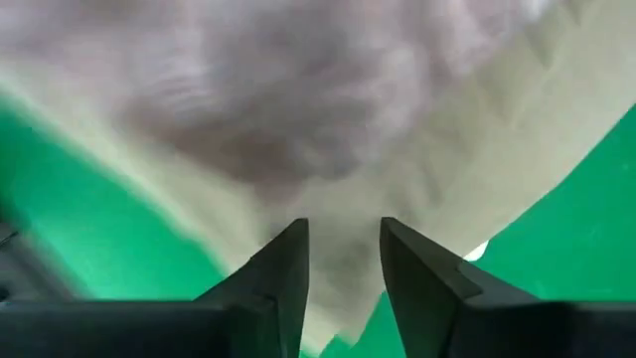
Prompt: Say how far the surface at (x=118, y=268) is from the surface at (x=205, y=315).
Response: 5.7 inches

Prompt: depth of the surface at (x=469, y=197)
Response: 5.9 inches

Prompt: which one closer to camera, the surface at (x=420, y=294) or the surface at (x=118, y=268)?
Response: the surface at (x=420, y=294)

Prompt: Which is closer to the camera if you compare the surface at (x=132, y=266) and the surface at (x=205, y=315)?
Response: the surface at (x=205, y=315)

Prompt: From the viewpoint of this shot, is the surface at (x=543, y=23) under 3 inches away?
Response: no

Prompt: What's the distance from my viewpoint to the surface at (x=55, y=218)?
Response: 5.8 inches

